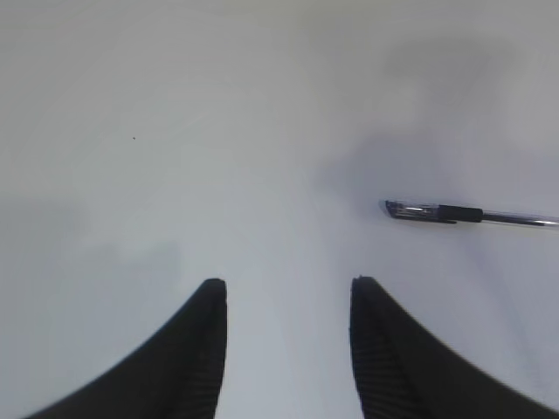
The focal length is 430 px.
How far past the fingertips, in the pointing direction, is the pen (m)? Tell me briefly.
Something like 0.190 meters.
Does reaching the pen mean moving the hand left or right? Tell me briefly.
Easy: right.
